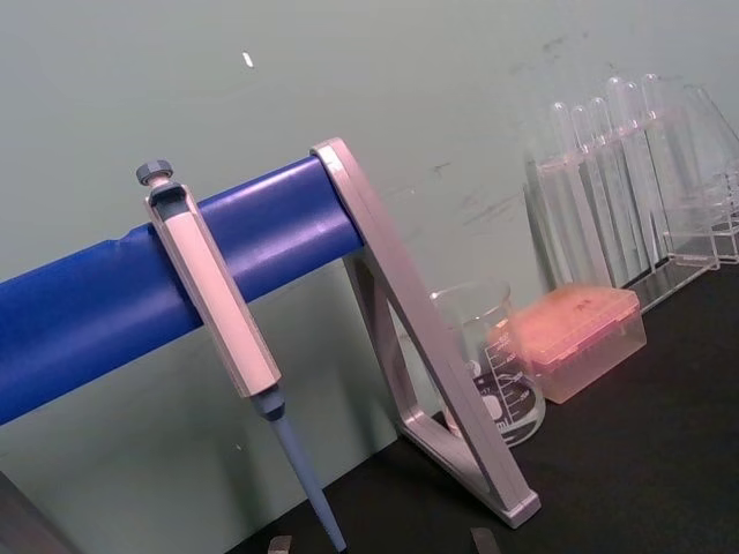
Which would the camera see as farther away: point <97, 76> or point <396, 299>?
point <97, 76>
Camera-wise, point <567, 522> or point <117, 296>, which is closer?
point <117, 296>
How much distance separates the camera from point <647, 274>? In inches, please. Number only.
24.8
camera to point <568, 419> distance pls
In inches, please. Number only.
17.5
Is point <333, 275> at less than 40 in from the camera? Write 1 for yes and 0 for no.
1
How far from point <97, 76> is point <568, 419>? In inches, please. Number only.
21.2
